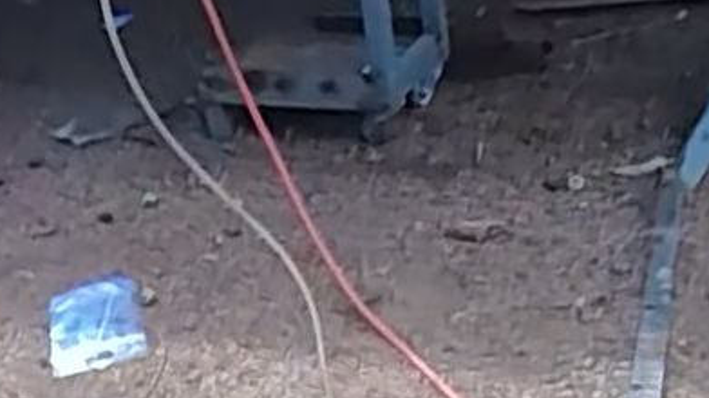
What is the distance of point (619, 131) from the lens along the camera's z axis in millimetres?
2264

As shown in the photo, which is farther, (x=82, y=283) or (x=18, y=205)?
(x=18, y=205)

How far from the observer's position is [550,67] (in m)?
2.539

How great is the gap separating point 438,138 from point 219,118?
0.461 metres

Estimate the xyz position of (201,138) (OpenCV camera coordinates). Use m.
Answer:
(-0.316, -0.123, 2.433)

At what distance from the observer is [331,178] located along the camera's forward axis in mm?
2164

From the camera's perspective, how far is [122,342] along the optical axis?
1776 millimetres

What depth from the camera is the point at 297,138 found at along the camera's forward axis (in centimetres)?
237.2

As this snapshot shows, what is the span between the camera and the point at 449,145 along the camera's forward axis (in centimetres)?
222.7

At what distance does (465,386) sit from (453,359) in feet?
0.237

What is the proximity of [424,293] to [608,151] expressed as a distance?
561mm

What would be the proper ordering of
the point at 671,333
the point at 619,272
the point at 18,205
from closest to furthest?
the point at 671,333 → the point at 619,272 → the point at 18,205

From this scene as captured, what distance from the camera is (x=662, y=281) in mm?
1733

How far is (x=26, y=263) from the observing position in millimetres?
1998

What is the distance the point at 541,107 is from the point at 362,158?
0.374 m

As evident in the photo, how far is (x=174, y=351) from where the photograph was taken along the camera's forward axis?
5.652ft

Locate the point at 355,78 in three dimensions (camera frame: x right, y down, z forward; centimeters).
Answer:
(0.1, -22.8, 227.1)

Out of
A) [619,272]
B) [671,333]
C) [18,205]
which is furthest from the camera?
[18,205]

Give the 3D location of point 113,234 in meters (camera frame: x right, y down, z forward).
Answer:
(-0.427, 0.063, 2.065)

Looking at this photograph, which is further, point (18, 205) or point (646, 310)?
point (18, 205)

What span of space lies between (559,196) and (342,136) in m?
0.484

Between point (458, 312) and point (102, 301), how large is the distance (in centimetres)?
57.8

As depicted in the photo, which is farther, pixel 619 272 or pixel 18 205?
pixel 18 205
